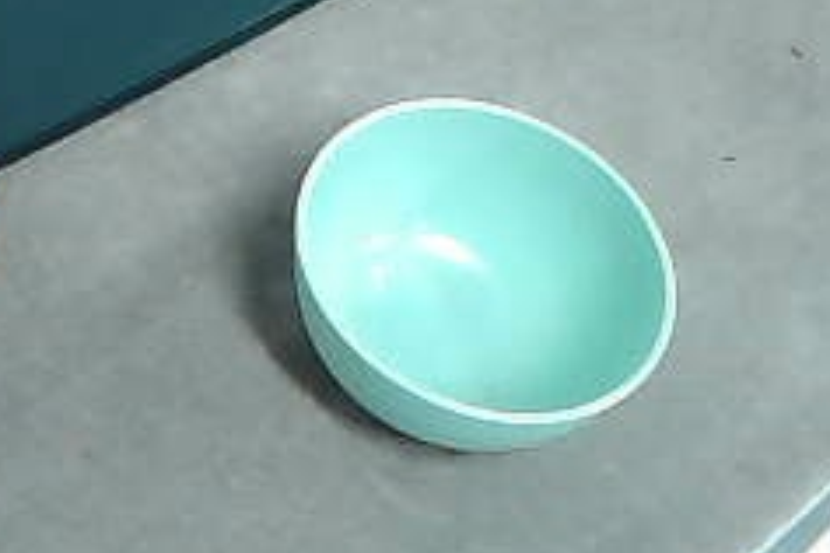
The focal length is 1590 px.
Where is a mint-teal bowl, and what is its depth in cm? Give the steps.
Location: (485, 274)
Opposite edges: (485, 103), (485, 449)
Span in pixels = 449 − 103 = 346 px
True span ≈ 11.3 cm
Distance = focal length × true span / span in pixels = 1590 × 11.3 / 346 = 51.9 cm
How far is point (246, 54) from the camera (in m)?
0.594
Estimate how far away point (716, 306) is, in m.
0.563
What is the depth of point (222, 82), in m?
0.583
